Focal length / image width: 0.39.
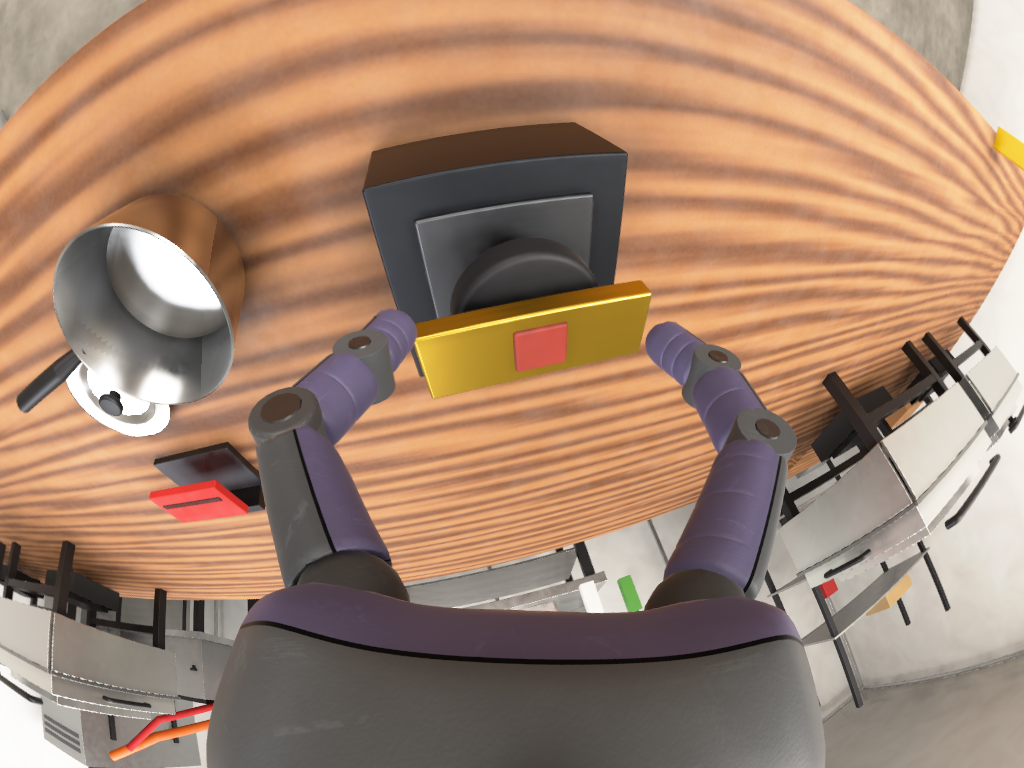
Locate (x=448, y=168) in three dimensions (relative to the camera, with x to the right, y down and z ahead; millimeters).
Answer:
(-35, -120, 197)

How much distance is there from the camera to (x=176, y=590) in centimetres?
86.8

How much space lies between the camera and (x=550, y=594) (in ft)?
5.22

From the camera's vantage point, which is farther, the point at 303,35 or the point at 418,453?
the point at 418,453

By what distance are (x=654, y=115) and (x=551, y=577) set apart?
2.37 meters

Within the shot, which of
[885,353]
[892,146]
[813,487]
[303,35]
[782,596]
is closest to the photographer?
[303,35]

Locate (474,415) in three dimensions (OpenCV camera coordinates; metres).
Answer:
(-0.049, 0.041, 0.516)

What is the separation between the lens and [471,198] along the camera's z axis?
0.21 metres

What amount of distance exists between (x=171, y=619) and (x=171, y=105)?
11.560ft

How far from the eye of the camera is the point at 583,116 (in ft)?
0.86

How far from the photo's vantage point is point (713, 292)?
0.45 metres

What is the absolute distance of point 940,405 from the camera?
611mm

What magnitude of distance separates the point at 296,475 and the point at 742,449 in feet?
0.31

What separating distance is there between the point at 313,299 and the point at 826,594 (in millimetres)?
2858

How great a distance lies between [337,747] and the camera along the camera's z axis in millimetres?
23

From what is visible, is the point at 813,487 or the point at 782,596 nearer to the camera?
the point at 813,487

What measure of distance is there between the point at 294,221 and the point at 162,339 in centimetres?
19.4

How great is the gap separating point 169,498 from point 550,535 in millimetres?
870

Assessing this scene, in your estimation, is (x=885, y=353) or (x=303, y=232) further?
(x=885, y=353)

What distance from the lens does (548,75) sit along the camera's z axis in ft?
0.76

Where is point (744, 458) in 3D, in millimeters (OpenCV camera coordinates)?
(51, 16, 75)

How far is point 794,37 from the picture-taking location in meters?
0.20

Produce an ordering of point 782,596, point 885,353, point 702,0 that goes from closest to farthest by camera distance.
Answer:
point 702,0 < point 885,353 < point 782,596
